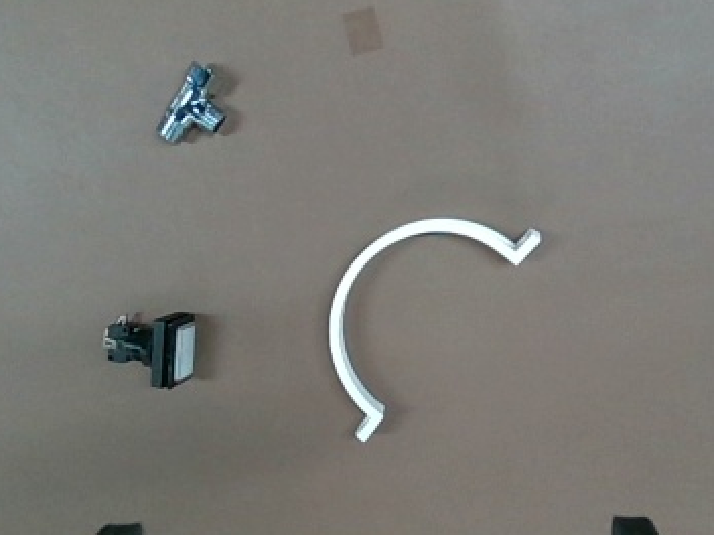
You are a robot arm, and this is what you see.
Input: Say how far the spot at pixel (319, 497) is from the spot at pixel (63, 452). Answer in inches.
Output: 7.8 in
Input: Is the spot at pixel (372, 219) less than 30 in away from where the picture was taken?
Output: Yep
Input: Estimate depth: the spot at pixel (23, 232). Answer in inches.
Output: 23.8 in
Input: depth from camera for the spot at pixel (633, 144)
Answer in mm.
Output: 550 mm
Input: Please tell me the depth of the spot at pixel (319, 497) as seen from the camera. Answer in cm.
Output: 61.2 cm
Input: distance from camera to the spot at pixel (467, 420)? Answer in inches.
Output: 23.3 in
